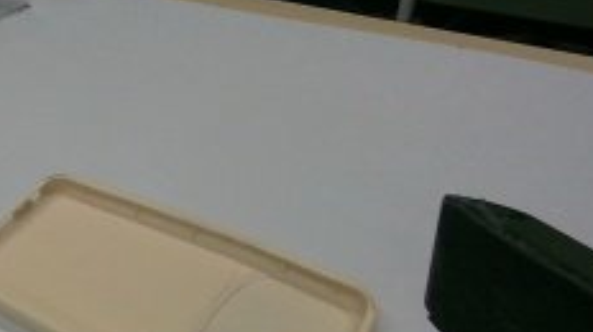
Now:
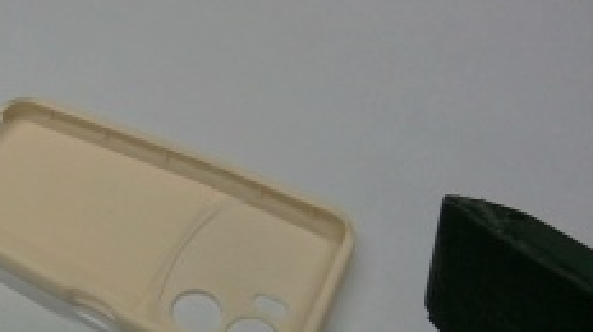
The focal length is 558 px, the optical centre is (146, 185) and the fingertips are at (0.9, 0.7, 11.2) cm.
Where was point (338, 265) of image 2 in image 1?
out of view
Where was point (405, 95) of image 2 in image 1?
[421, 175]
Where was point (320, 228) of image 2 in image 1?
[342, 302]
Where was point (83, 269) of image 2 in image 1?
out of view
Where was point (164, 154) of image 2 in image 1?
[192, 229]
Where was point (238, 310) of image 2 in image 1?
out of view
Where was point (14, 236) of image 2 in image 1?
[49, 305]
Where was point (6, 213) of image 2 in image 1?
[42, 282]
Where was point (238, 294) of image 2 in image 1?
out of view
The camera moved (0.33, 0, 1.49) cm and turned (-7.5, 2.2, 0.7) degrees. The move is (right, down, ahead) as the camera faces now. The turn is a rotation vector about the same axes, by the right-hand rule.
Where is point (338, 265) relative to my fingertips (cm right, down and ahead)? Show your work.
In image 1: out of view, so can't triangulate
Estimated depth: about 19.5 cm
Right of the camera = (x - centre x) * depth / focal length = (338 - 146) * 19.5 / 558 = 6.7 cm
Down from the camera = (y - centre y) * depth / focal length = (265 - 185) * 19.5 / 558 = 2.8 cm
From the fingertips = (right, down, depth) - fingertips = (6.7, 2.8, 19.5) - (0.9, 0.7, 11.2) = (5.8, 2.1, 8.3) cm
Between the fingers? no
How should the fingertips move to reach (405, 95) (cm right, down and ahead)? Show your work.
In image 1: (421, 175)
Lens distortion: small
Without the rotation = (421, 175) rotated by (7.5, -2.2, -0.7) degrees = (397, 99)
Disparity in x = 397 - 405 = -8 px, too small to triangulate
Estimated depth: about 28.1 cm
Right of the camera = (x - centre x) * depth / focal length = (405 - 146) * 28.1 / 558 = 13.0 cm
Down from the camera = (y - centre y) * depth / focal length = (95 - 185) * 28.1 / 558 = -4.5 cm
From the fingertips = (right, down, depth) - fingertips = (13.0, -4.5, 28.1) - (0.9, 0.7, 11.2) = (12.1, -5.2, 16.9) cm
Between the fingers? no
